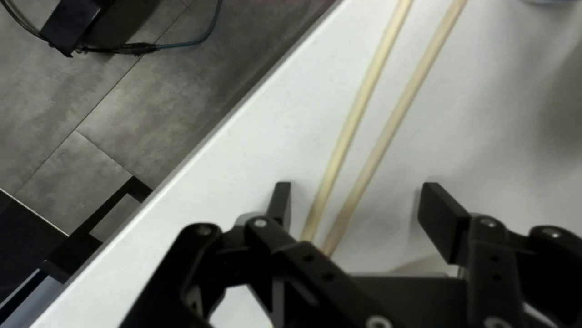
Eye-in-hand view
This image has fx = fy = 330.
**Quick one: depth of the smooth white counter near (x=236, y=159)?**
155 mm.

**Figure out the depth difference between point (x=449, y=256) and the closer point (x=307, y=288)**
52 mm.

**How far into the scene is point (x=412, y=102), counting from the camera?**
161 mm.

